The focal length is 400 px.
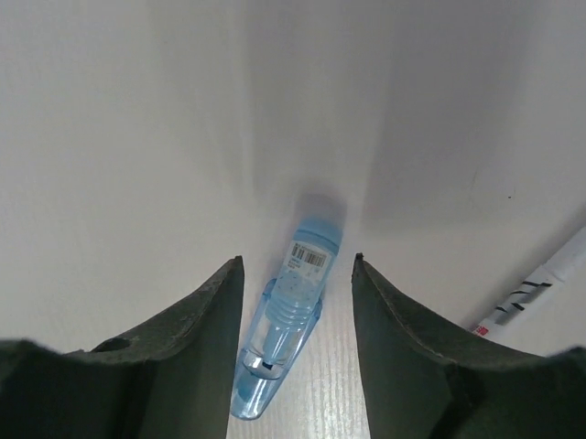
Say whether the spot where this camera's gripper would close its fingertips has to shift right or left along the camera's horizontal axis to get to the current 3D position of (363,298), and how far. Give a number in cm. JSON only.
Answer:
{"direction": "right", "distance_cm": 1.9}

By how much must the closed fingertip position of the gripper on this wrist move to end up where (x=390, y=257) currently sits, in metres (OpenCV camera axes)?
(0.038, -0.001, 0.011)

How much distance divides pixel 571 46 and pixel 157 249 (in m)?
0.177

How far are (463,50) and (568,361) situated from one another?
120 millimetres

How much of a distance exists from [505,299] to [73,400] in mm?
156

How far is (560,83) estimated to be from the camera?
0.125m

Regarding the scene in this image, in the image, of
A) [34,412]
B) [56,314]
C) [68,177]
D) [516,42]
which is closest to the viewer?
[34,412]

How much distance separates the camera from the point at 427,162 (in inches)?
5.65

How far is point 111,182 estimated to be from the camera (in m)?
0.177

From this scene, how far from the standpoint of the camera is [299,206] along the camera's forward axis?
0.161 metres

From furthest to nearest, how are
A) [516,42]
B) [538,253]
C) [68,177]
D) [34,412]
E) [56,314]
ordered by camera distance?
[56,314] > [68,177] > [538,253] > [516,42] > [34,412]

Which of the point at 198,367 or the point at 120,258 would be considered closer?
the point at 198,367

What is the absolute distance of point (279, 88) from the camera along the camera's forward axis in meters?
0.145

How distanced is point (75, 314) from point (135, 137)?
110 millimetres

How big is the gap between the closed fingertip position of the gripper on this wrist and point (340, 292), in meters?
0.033

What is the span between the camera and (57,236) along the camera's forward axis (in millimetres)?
196

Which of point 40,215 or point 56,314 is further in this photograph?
point 56,314

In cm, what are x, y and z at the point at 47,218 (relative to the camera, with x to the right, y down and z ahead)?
(-11.9, -0.1, 19.3)

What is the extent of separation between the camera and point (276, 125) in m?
0.151

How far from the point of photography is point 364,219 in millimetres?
157

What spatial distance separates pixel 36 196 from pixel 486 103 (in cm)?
19.9

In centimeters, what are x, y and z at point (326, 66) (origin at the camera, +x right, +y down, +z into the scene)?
(1.2, -5.4, 13.9)

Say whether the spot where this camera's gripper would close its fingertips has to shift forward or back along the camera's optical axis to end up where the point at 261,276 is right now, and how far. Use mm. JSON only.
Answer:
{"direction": "forward", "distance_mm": 29}

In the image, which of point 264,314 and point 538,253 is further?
point 264,314

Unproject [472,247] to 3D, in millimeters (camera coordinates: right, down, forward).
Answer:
(70, 11, 151)

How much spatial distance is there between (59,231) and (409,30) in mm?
179

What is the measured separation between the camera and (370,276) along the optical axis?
0.388ft
